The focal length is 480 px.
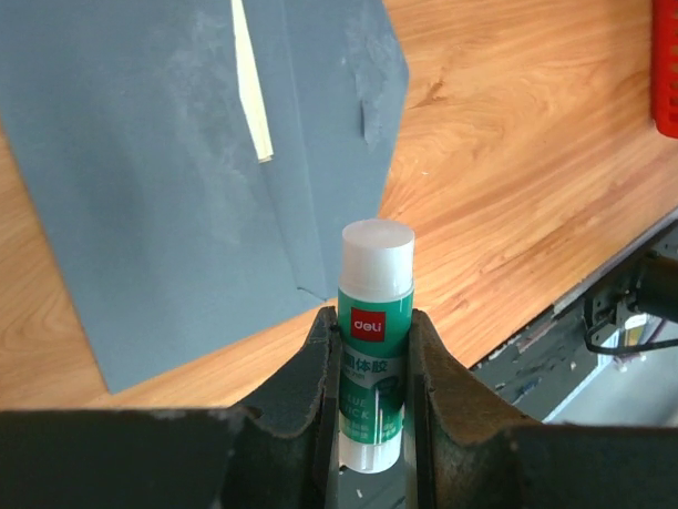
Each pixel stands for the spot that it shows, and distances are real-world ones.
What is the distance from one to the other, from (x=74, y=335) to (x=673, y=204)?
576mm

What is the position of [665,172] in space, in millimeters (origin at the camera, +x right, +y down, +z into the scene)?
(342, -86, 472)

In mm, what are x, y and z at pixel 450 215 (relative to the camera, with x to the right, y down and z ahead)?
(71, -25, 301)

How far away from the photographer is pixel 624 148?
40.9cm

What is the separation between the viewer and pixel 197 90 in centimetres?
19.6

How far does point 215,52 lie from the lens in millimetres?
196

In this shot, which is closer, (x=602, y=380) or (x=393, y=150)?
(x=393, y=150)

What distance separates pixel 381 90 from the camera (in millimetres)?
235

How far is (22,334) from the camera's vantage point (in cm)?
18.7

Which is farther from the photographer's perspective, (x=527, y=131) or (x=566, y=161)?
(x=566, y=161)

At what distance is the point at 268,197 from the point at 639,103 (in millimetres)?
366

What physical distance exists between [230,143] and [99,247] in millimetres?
67

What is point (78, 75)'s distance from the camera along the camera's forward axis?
17.4 centimetres

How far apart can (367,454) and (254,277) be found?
0.12m

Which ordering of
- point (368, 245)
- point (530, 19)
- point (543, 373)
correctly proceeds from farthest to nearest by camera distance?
point (543, 373), point (530, 19), point (368, 245)

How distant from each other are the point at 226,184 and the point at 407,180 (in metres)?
0.11

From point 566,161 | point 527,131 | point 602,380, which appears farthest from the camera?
point 602,380

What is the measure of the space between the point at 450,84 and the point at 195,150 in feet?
0.50

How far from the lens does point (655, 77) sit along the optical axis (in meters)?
0.40

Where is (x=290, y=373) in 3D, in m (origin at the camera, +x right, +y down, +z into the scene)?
(-0.009, 0.023, 0.093)

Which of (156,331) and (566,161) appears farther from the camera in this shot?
(566,161)

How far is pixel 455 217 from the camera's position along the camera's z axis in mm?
305

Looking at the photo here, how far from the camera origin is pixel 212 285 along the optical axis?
22.2cm
